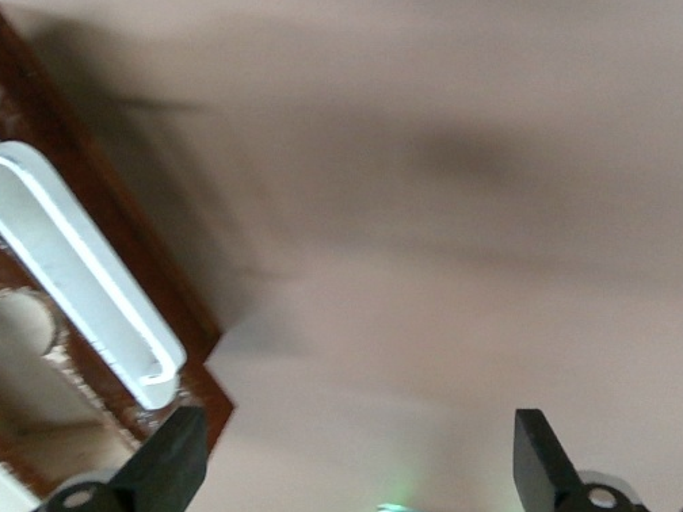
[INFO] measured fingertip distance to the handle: 23.4 centimeters
